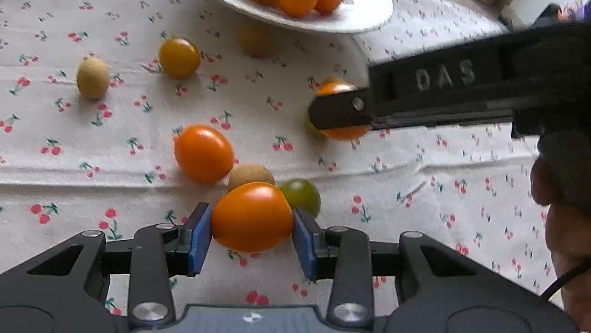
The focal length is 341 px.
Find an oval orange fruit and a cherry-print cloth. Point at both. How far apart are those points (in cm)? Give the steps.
Oval orange fruit: pixel (252, 219), depth ≈ 13.5 cm
Cherry-print cloth: pixel (34, 142), depth ≈ 18.6 cm
Offset across the image ≈ 14.3 cm
Depth offset = 18.6 - 13.5 = 5.1 cm
Distance = √(offset across the image² + depth offset²) = √(14.3² + 5.1²) = 15.2 cm
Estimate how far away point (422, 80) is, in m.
0.089
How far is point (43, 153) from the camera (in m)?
0.184
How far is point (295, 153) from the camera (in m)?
0.224
